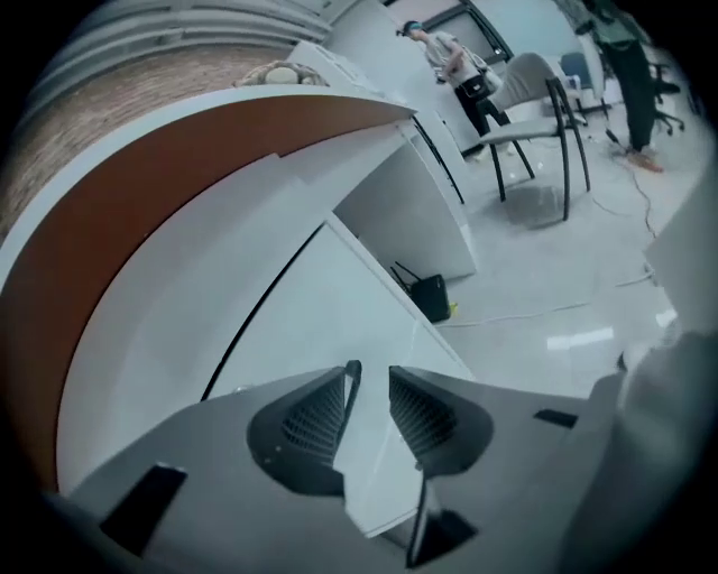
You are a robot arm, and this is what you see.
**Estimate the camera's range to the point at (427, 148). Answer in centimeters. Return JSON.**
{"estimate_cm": 65.0}

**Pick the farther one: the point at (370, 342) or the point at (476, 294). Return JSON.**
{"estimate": "point at (476, 294)"}

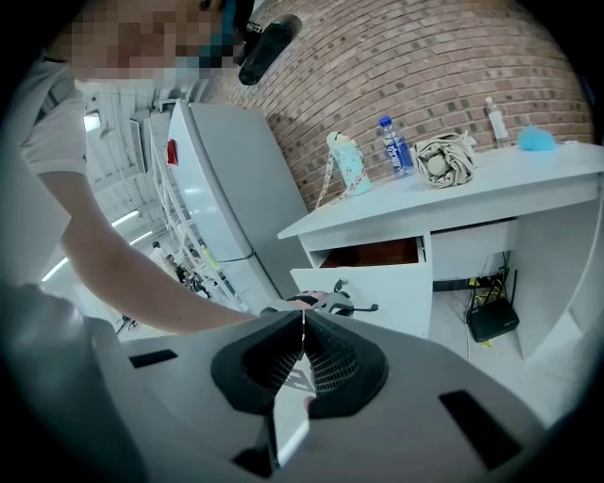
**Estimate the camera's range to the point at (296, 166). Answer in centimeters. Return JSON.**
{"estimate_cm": 89.9}

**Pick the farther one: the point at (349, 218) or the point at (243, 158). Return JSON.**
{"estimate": "point at (243, 158)"}

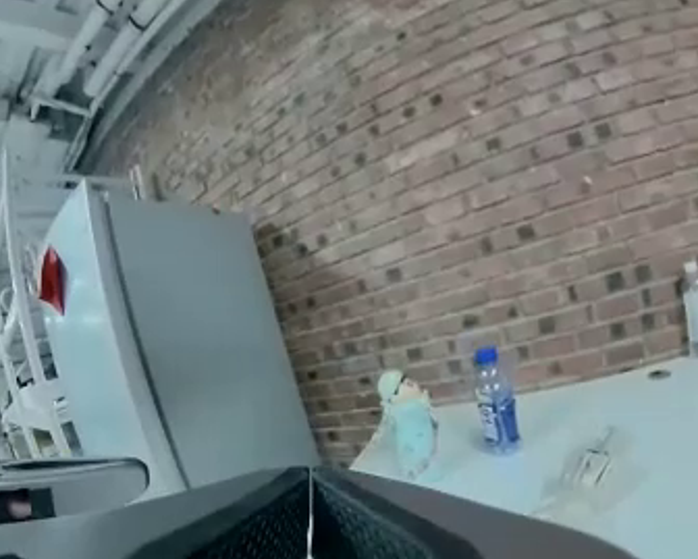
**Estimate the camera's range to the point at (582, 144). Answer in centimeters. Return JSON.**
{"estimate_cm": 67.2}

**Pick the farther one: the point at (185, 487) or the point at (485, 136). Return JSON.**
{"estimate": "point at (485, 136)"}

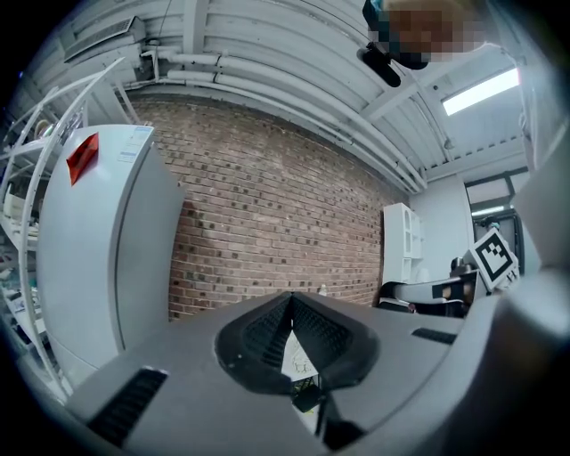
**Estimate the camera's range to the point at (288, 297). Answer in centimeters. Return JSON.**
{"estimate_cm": 10.5}

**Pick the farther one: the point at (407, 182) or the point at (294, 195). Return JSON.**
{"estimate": "point at (407, 182)"}

